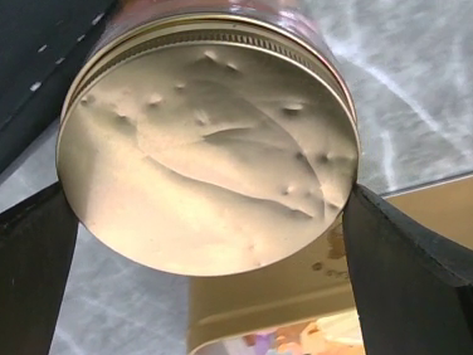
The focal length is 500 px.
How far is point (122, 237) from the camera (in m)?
0.140
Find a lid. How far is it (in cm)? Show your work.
Location: (209, 149)
Endpoints: (58, 147), (356, 147)
Apparent size = 356 - 58 = 298 px
Physical size ≈ 7.6 cm
Distance from the camera = focal length * physical size / apparent size = 500 * 7.6 / 298 = 12.8 cm
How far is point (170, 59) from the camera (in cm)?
11.5
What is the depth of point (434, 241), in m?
0.097
